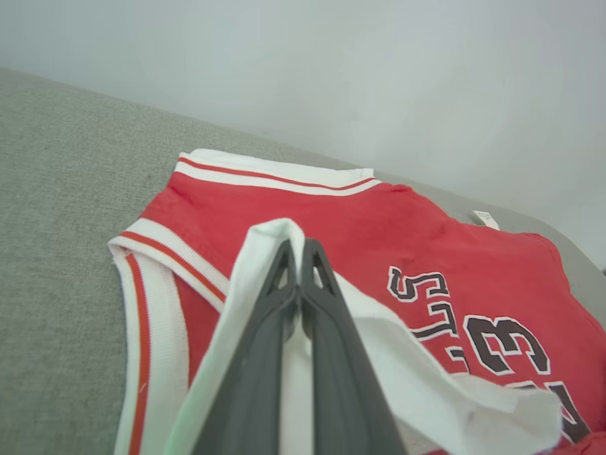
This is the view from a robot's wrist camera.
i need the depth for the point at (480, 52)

Roughly 0.438 m

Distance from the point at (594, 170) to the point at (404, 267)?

Roughly 0.784 m

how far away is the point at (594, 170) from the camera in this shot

Roughly 0.696 m

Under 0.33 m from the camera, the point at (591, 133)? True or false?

False

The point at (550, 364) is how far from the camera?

Roughly 0.219 m

